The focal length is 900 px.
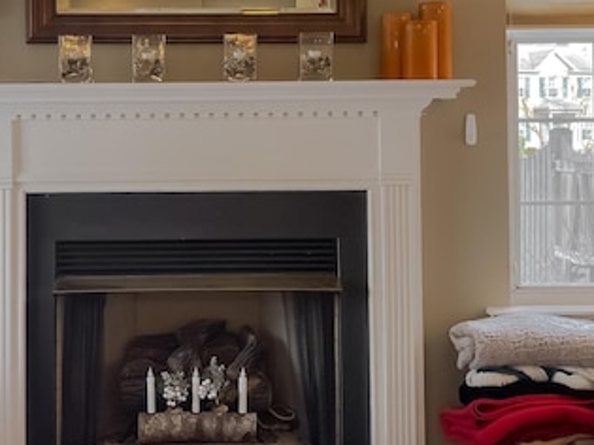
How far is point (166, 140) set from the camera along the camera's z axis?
2.88 meters

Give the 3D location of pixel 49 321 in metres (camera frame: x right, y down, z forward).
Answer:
(-0.81, 0.33, 2.89)

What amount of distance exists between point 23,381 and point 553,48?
7.09 feet

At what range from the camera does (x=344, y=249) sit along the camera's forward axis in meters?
3.01

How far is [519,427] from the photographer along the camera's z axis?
9.06 ft

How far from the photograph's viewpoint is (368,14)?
3.07 meters

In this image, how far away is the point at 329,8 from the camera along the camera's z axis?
9.92ft

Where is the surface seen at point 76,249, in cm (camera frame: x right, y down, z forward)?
(-73, 9, 292)

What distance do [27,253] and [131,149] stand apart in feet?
1.58

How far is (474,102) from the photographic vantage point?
3.14 metres

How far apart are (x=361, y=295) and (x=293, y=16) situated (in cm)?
96

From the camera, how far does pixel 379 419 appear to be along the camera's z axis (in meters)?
3.02

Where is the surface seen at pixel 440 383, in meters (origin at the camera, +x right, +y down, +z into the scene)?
(0.48, 0.55, 3.18)

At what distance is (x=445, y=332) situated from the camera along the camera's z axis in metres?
3.17

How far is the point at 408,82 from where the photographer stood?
2870 mm

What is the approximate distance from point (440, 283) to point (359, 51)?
84 centimetres

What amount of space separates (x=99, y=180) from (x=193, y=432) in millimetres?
905

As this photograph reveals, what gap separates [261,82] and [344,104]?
278mm
